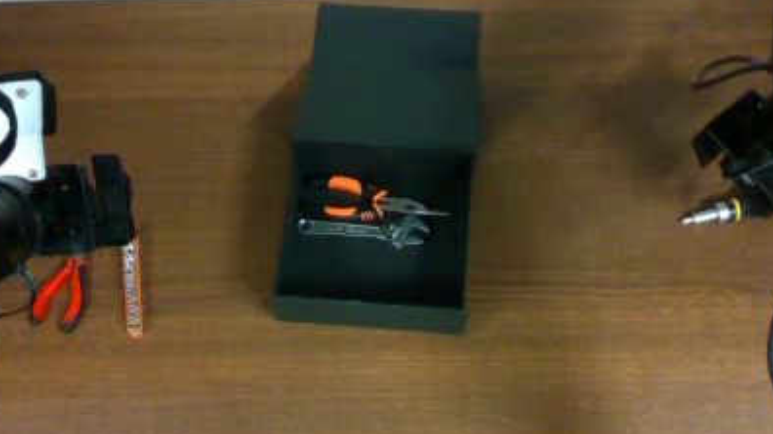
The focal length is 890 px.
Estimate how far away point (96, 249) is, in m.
0.65
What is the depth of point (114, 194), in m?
0.66
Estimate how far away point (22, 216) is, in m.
0.59
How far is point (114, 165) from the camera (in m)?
0.66
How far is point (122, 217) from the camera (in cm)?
65.9
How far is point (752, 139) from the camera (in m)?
0.80
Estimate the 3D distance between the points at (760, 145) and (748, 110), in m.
0.07
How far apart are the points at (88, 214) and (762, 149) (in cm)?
57.8
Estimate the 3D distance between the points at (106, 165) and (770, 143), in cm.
56.4
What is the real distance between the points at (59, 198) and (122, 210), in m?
0.04
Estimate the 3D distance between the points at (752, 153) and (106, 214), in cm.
56.8
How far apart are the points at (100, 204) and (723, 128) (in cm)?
56.8
